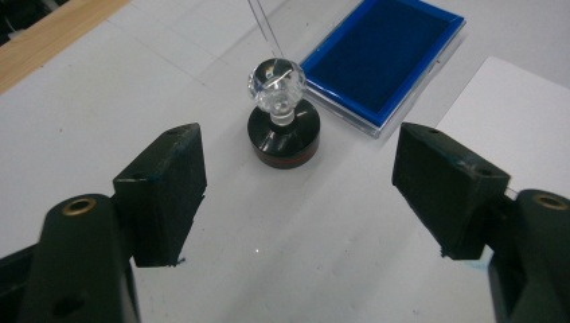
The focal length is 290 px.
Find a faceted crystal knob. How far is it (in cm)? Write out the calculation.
Location: (276, 82)
Edges: (260, 108), (301, 67)
Size in pixels = sqrt((301 - 260)^2 + (108 - 67)^2) = 58 px
Actual size ≈ 3.4 cm
Depth = focal length * actual size / size in pixels = 290 * 3.4 / 58 = 17.0 cm
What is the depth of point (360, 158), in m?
0.217
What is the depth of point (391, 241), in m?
0.190
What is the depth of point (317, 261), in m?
0.188
